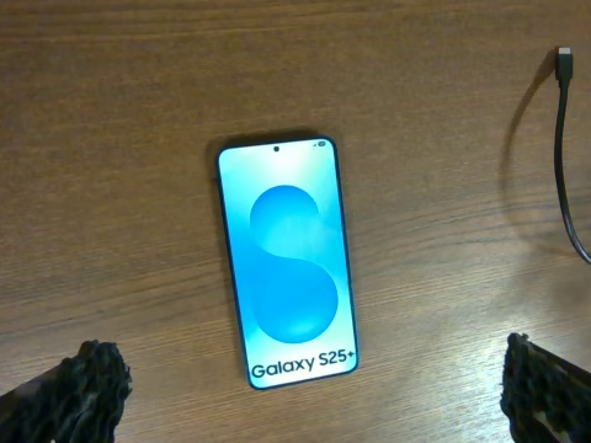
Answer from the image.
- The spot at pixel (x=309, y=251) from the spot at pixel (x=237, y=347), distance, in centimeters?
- About 8.0 centimetres apart.
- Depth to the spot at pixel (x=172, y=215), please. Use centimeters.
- The spot at pixel (x=172, y=215) sits about 25.3 centimetres away.
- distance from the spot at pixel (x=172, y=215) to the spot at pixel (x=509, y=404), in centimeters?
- I'd say 21.0 centimetres.
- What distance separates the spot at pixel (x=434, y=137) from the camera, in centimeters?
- Close to 27.1 centimetres.
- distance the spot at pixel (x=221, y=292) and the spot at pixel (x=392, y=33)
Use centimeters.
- It's about 20.4 centimetres.
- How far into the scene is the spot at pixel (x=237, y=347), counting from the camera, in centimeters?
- I'd estimate 26.6 centimetres.
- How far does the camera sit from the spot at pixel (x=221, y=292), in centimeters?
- About 26.1 centimetres from the camera.
